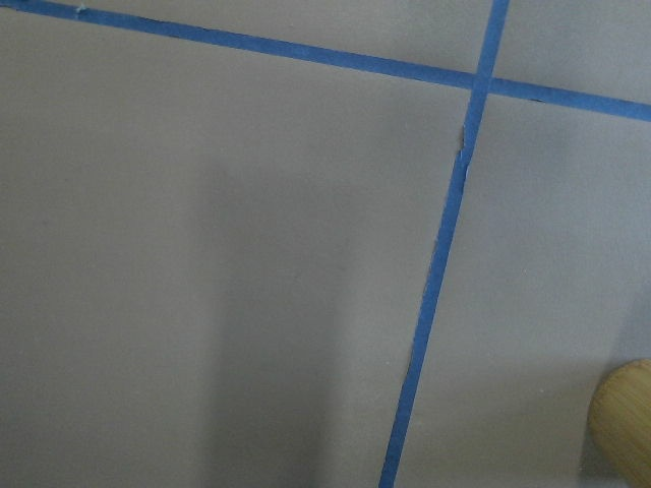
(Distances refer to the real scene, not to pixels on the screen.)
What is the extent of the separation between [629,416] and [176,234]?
0.309m

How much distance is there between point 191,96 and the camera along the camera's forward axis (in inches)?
12.94

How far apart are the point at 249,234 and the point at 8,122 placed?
7.88 inches

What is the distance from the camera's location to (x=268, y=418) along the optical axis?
0.338m

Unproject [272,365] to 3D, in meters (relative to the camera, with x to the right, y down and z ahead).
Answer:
(-0.039, 0.088, 0.335)

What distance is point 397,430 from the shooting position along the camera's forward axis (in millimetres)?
328

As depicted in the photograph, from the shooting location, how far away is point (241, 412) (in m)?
0.340

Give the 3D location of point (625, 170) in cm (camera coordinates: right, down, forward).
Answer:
(19.0, -4.6, 29.8)

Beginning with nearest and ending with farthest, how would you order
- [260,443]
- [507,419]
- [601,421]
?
1. [601,421]
2. [507,419]
3. [260,443]

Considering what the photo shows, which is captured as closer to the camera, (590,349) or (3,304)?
(590,349)

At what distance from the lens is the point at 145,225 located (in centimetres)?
33.9

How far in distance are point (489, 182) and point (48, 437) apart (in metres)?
0.376

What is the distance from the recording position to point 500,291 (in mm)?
313

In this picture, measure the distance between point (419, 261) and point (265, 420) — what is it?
15.8 centimetres

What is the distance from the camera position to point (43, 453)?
36.1 centimetres

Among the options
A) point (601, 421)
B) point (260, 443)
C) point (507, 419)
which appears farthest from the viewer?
point (260, 443)

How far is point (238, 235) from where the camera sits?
0.331 meters

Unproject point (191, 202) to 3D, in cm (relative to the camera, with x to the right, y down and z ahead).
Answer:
(-9.6, -2.8, 33.4)

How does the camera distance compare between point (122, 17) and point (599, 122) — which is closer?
point (599, 122)

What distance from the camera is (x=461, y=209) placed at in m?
0.312

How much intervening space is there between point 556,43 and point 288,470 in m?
0.341

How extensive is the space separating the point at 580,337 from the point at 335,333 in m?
0.162

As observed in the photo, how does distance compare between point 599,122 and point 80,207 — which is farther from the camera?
point 80,207
